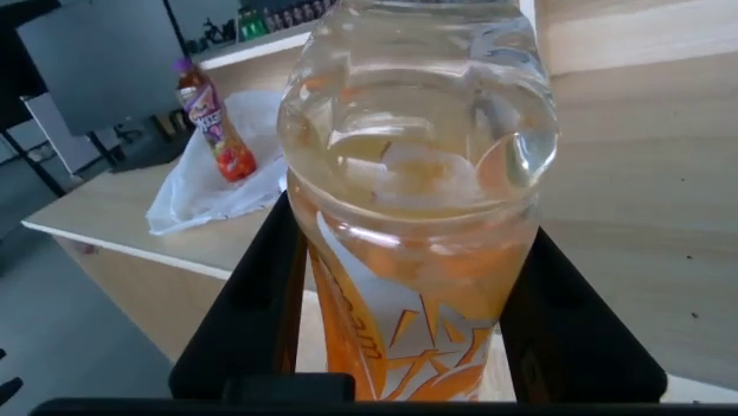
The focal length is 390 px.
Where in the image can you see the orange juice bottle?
(417, 218)

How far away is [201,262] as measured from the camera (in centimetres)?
52.4

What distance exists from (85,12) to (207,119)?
55.3 cm

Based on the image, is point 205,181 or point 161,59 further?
point 161,59

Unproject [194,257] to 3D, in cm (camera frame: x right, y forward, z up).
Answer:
(-24.0, 53.9, -6.9)

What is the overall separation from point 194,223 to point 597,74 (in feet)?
2.058

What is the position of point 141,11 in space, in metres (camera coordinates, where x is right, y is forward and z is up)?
(-0.496, 0.842, 0.430)

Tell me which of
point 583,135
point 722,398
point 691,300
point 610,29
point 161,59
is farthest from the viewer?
point 161,59

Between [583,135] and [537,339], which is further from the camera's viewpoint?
[583,135]

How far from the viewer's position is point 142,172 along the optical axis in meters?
1.003

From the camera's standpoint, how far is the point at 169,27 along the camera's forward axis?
33.01 inches

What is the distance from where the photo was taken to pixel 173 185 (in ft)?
2.180

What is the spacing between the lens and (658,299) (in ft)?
0.888

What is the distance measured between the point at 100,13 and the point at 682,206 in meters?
1.130

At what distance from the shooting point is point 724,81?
0.445 metres

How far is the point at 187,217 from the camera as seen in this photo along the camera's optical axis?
0.613 m

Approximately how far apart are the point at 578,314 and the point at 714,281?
27.2 centimetres

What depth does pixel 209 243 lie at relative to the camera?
560 millimetres
